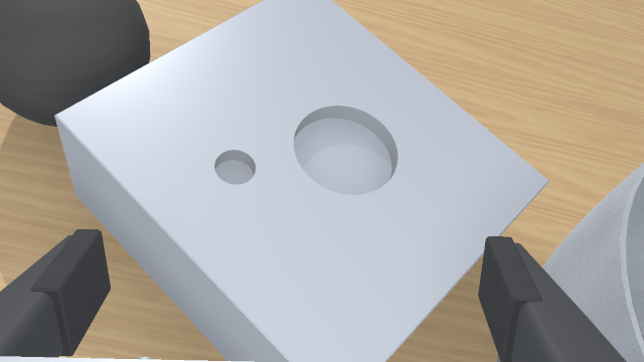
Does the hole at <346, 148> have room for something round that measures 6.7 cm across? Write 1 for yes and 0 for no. 0
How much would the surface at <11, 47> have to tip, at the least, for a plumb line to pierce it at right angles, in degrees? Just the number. 50
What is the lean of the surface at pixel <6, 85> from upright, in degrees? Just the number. 13
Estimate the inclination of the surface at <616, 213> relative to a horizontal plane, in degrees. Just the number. 90
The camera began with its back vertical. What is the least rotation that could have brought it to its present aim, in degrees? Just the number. 57
